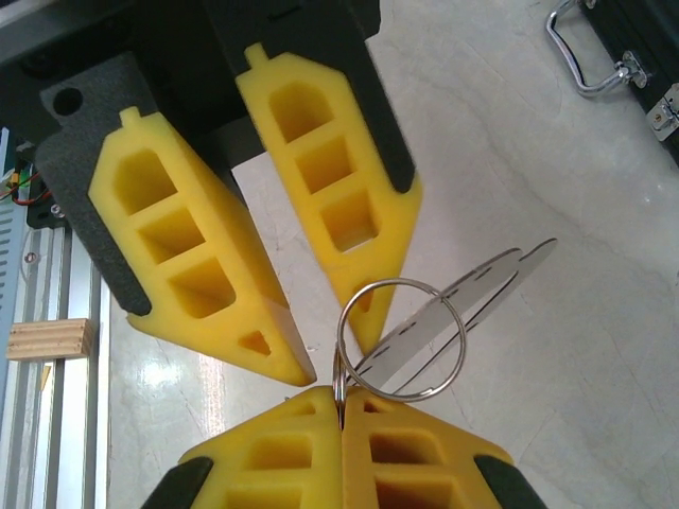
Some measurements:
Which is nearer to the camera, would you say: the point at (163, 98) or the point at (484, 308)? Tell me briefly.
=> Pretty sure it's the point at (163, 98).
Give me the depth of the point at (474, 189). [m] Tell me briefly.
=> About 0.352 m from the camera.
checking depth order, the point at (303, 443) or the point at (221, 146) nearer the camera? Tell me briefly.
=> Should be the point at (303, 443).
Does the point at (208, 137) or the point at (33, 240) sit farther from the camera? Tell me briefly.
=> The point at (33, 240) is deeper.
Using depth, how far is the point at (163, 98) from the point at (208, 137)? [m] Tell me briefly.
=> Best guess: 0.028 m.
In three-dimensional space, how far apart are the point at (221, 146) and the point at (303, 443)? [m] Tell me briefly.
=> That's roughly 0.089 m.
